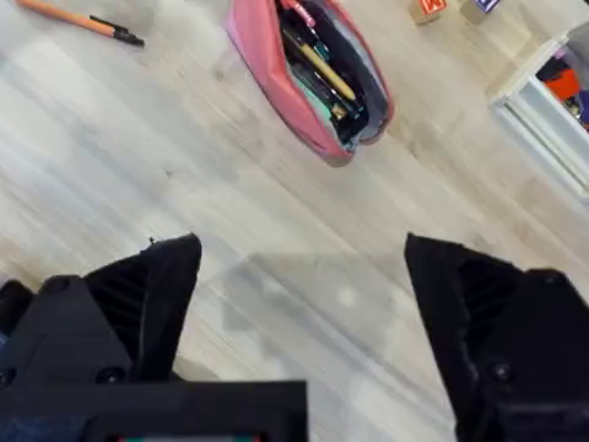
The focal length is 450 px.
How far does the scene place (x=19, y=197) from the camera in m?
0.503

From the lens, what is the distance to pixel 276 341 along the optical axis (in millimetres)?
534

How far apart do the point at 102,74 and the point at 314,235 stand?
308 mm

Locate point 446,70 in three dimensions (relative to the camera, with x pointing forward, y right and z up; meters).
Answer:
(0.563, 0.192, 0.191)

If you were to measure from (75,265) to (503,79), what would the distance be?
57.0 centimetres

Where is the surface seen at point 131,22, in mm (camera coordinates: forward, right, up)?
(520, -189, 231)

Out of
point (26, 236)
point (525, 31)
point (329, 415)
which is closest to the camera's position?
point (26, 236)

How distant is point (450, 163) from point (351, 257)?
173 mm

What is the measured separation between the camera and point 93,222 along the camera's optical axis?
1.680 feet

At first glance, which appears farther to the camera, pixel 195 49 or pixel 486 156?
pixel 486 156

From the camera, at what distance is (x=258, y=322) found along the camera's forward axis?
0.532 meters

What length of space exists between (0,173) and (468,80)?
0.566 meters

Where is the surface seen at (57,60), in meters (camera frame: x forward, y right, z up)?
(0.510, -0.270, 0.182)

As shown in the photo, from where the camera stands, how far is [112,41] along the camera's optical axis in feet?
1.697

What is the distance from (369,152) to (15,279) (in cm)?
43.2

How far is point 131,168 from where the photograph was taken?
518 mm

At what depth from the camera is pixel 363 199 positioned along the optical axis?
0.548m

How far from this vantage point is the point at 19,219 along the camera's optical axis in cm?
50.3

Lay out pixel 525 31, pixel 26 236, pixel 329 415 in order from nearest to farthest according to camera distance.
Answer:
pixel 26 236, pixel 329 415, pixel 525 31

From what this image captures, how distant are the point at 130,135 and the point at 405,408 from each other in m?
0.463

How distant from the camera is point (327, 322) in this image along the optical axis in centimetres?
54.1

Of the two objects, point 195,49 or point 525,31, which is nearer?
point 195,49
